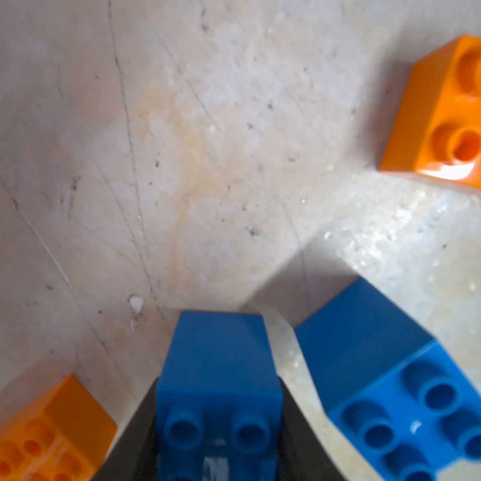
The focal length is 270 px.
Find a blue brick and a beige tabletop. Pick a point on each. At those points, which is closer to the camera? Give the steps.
Blue brick: at (219, 387), depth ≈ 6.8 cm
Beige tabletop: at (35, 166), depth ≈ 9.5 cm
Compare the depths: 6.8 < 9.5
Answer: blue brick
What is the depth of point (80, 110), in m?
0.090
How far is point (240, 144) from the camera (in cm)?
8.9
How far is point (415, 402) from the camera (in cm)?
6.7
